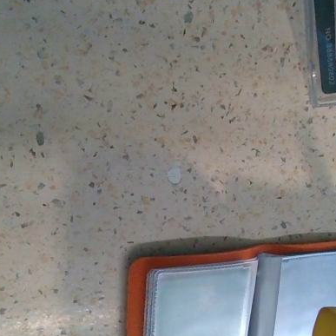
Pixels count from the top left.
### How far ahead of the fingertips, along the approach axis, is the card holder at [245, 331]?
about 2 in

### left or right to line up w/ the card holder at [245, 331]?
right

